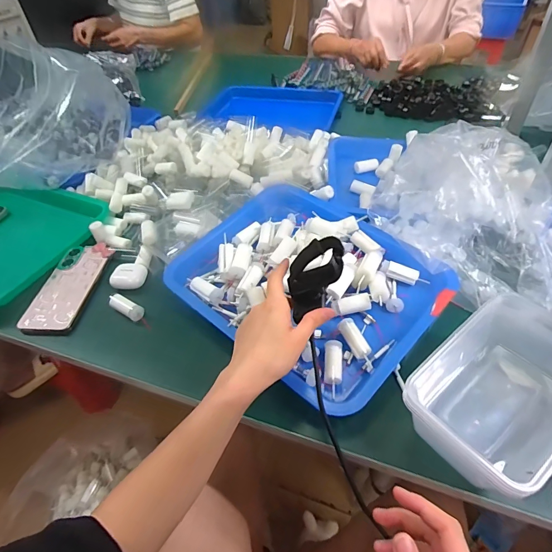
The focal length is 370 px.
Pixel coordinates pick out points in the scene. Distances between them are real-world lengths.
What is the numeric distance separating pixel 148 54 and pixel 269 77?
471 millimetres

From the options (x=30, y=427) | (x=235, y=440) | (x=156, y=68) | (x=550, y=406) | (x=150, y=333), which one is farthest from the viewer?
(x=156, y=68)

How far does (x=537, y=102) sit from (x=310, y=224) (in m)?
0.62

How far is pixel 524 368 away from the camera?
388 mm

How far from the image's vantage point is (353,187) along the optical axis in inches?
24.92

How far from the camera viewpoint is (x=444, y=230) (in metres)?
0.52

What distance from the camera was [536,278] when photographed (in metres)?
0.47

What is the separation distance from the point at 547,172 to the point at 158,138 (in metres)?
0.67

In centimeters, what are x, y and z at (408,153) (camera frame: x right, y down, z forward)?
(20.3, -18.7, 55.9)

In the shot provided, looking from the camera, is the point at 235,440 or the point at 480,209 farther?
the point at 235,440

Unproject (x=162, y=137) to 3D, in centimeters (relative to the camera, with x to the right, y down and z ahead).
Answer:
(-22.7, -27.7, 73.2)

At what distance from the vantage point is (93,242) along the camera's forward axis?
607mm

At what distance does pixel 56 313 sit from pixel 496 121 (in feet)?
3.20

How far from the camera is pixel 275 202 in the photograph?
587mm

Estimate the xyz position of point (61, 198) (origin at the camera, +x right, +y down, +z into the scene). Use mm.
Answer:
(-481, -173, 821)

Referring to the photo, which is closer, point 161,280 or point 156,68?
point 161,280

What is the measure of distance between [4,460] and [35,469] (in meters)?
0.65

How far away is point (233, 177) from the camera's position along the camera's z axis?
2.139 ft

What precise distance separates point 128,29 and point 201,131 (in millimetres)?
936

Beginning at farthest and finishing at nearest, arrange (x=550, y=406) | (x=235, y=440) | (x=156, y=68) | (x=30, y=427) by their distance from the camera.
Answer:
(x=156, y=68) → (x=30, y=427) → (x=235, y=440) → (x=550, y=406)

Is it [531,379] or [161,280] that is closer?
[531,379]

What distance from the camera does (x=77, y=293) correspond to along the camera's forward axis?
0.53m

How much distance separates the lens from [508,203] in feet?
1.77
